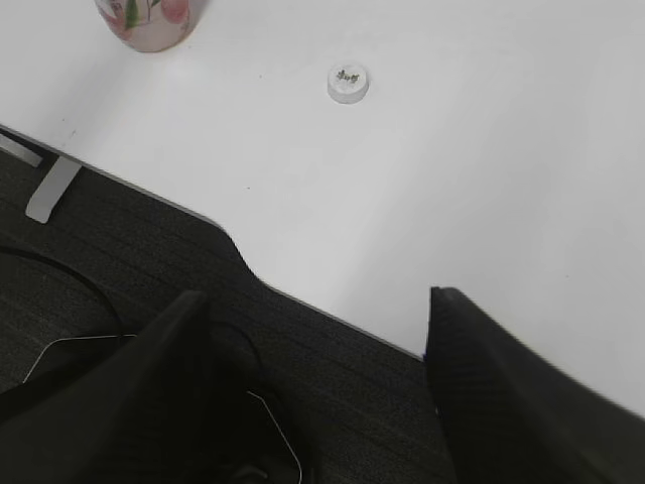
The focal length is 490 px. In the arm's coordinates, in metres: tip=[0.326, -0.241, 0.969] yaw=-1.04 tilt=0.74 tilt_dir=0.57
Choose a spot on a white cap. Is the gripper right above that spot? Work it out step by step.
White cap: at (348, 83)
Where the gripper would land: (325, 379)
Error right in the picture ≈ 0.020 m
Error up in the picture ≈ 0.196 m
Picture right, in the arm's axes = (cos(yaw), sin(yaw)) = (cos(-1.04), sin(-1.04)) = (0.506, -0.862)
Picture up, in the arm's axes = (-sin(yaw), cos(yaw)) = (0.862, 0.506)
Move = error right · picture right + error up · picture up = 0.020 · (0.506, -0.862) + 0.196 · (0.862, 0.506) = (0.179, 0.082) m
Target = tip + move = (0.326, -0.241) + (0.179, 0.082) = (0.505, -0.159) m
Distance to move = √(0.179² + 0.082²) = 0.197 m
Lined up (within 0.02 m)? 0.197 ≥ 0.02, so no
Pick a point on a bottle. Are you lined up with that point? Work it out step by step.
Bottle: at (151, 25)
Where the gripper would land: (325, 379)
Error right in the picture ≈ -0.125 m
Error up in the picture ≈ 0.240 m
Picture right, in the arm's axes = (cos(yaw), sin(yaw)) = (cos(-1.04), sin(-1.04)) = (0.506, -0.862)
Picture up, in the arm's axes = (-sin(yaw), cos(yaw)) = (0.862, 0.506)
Move = error right · picture right + error up · picture up = -0.125 · (0.506, -0.862) + 0.240 · (0.862, 0.506) = (0.144, 0.229) m
Target = tip + move = (0.326, -0.241) + (0.144, 0.229) = (0.470, -0.012) m
Distance to move = √(0.144² + 0.229²) = 0.271 m
Lined up (within 0.02 m)? 0.271 ≥ 0.02, so no
